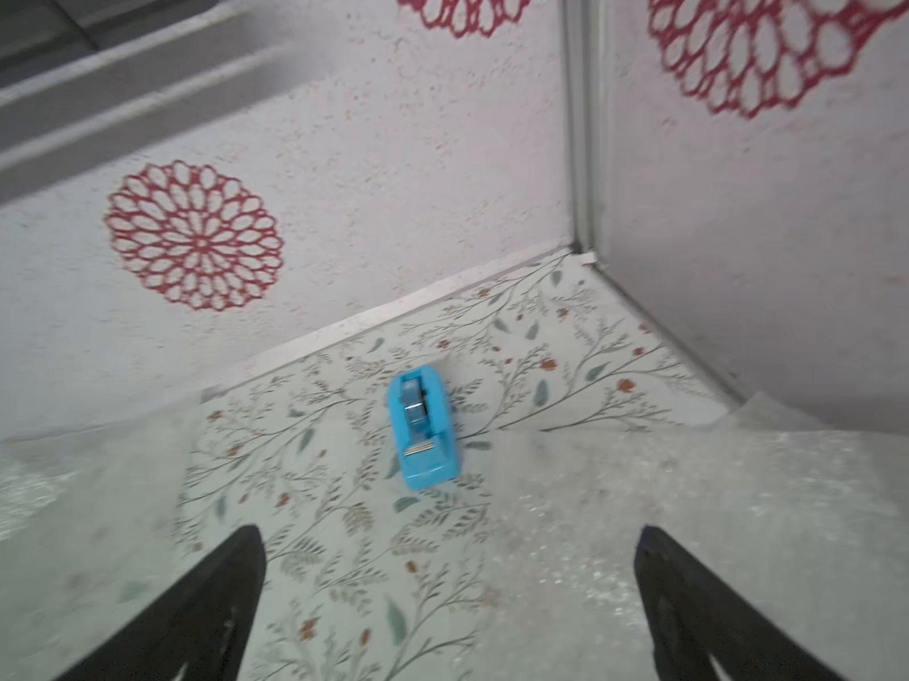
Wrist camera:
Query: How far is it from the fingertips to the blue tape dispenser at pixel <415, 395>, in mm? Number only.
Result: 253
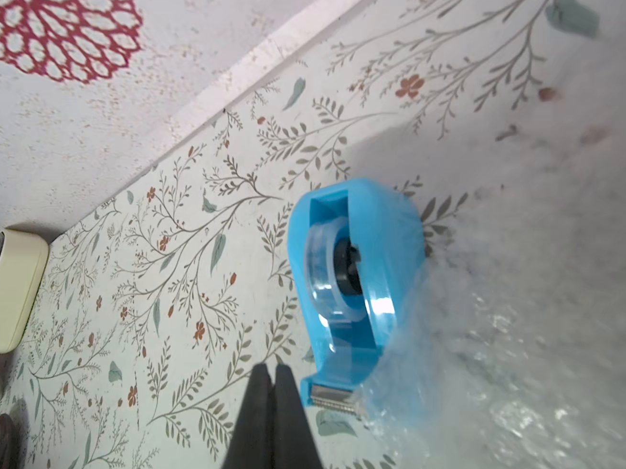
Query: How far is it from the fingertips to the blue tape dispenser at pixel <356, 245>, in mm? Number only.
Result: 65
